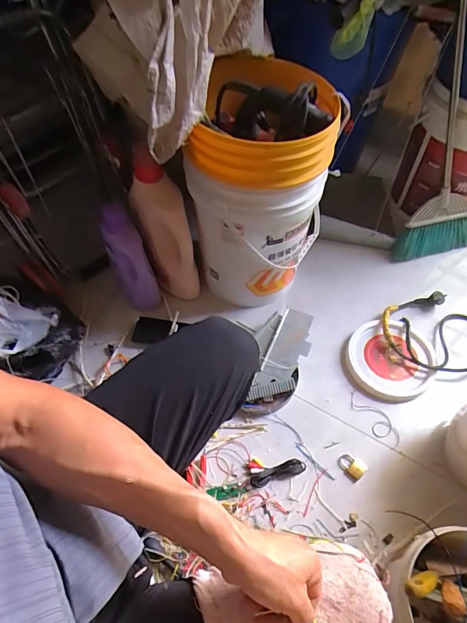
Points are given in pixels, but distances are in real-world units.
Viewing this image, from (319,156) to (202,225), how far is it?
0.972 ft

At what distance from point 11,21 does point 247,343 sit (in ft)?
2.53

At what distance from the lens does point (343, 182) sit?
1.34 meters

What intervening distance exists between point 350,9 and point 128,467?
36.33 inches

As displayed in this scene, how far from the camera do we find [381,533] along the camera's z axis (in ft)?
2.31

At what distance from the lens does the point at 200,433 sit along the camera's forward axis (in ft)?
1.63

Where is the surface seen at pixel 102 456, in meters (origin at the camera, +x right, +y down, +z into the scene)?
(-0.118, 0.133, 0.336)

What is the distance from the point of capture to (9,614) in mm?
236

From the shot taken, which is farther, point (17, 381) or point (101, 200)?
point (101, 200)

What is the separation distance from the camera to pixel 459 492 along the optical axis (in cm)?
74.7

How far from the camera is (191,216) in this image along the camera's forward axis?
1110 mm

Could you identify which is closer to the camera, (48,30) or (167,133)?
(167,133)

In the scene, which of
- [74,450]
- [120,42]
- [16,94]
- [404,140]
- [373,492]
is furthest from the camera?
[404,140]

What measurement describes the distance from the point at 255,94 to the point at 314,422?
67.0 centimetres

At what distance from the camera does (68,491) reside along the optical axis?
341 millimetres

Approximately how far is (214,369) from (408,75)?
1.24 m

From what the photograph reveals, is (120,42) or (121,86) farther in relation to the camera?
(121,86)

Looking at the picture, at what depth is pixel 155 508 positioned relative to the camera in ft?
1.09

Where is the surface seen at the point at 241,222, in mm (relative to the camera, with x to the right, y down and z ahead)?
(20, -174, 818)

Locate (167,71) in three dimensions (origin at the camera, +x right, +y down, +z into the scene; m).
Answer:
(-0.093, -0.344, 0.624)

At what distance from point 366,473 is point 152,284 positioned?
67.3 centimetres

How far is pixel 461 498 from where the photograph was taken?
29.00 inches

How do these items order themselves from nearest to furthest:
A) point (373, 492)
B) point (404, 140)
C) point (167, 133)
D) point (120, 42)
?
point (120, 42)
point (167, 133)
point (373, 492)
point (404, 140)
